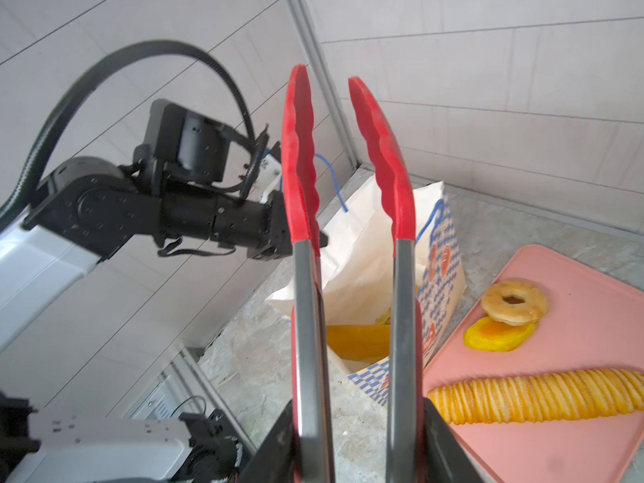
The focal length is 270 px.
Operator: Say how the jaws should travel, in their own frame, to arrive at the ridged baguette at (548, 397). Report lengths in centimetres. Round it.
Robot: right 28, then down 27, then forward 22
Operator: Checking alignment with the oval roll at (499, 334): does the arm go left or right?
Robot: right
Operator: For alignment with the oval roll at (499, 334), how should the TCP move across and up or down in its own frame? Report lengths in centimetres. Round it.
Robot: right 23, then down 23
